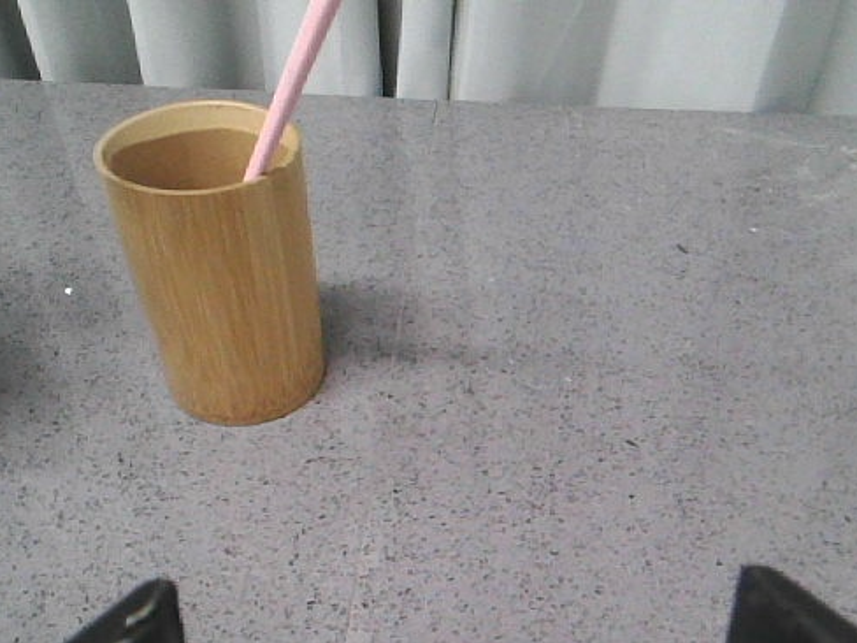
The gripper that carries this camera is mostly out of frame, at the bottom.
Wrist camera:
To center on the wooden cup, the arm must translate left.
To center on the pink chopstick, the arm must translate left.
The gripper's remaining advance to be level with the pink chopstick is 21.0 cm.
